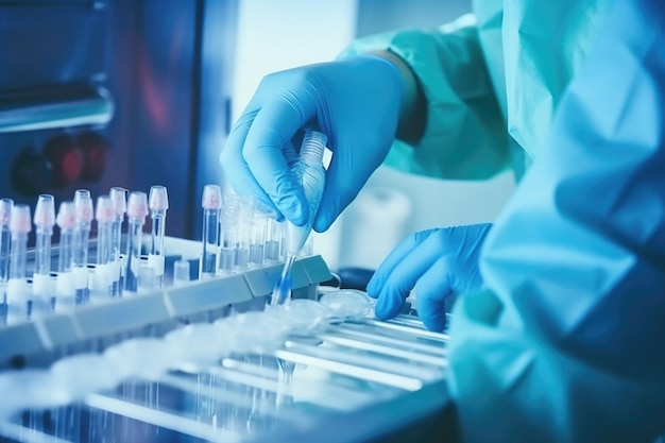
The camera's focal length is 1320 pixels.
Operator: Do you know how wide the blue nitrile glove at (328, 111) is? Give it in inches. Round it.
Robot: Approx. 4 in
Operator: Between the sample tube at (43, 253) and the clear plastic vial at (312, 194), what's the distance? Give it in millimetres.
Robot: Approx. 190 mm
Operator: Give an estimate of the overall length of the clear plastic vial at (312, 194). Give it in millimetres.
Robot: Approx. 116 mm
